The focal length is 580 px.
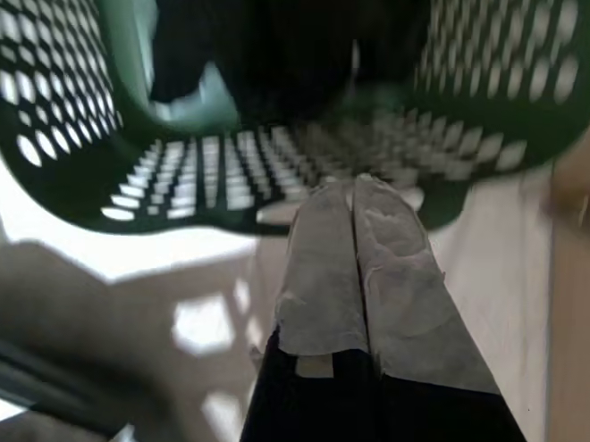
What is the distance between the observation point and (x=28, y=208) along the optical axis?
0.625 metres

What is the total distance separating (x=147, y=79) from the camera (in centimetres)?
62.2

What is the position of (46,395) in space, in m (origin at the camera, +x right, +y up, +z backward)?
(-0.208, -0.147, -0.485)

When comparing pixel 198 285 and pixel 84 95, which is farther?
pixel 198 285

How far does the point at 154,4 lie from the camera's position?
0.602 m

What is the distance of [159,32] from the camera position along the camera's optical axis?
610 millimetres

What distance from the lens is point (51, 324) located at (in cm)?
64.7

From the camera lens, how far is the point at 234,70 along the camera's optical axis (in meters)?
0.612

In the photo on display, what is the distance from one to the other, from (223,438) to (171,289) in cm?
20.1

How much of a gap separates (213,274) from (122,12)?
298mm

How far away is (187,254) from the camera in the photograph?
2.145 feet

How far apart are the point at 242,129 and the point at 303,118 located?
0.223ft

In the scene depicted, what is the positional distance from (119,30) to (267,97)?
0.550 feet

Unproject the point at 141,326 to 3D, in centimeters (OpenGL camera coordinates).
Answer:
(-17.5, -12.1, -66.3)

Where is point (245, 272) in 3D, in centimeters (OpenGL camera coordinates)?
(-5.6, -6.0, -66.6)

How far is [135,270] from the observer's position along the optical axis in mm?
649

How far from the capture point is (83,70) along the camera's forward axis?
526 mm

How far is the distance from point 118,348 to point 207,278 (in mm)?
131

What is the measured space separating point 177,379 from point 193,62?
36.2 centimetres
